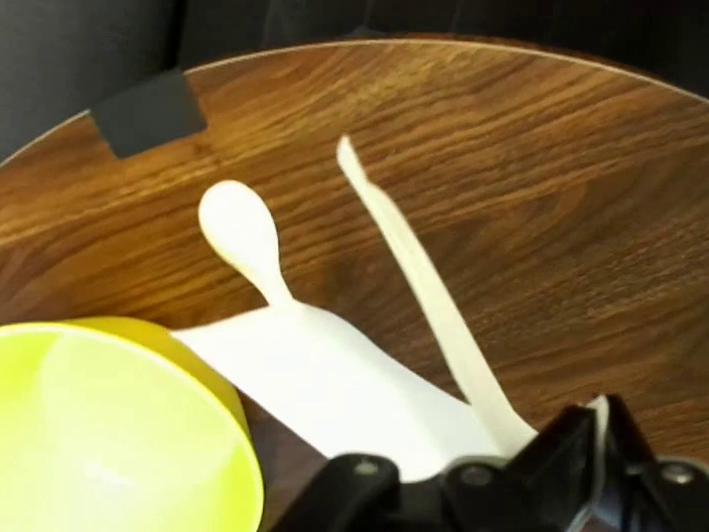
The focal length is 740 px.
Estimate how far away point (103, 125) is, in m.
0.352
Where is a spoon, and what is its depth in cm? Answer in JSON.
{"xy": [236, 220], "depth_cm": 36.9}
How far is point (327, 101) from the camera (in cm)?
34.1
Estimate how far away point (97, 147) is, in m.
0.359
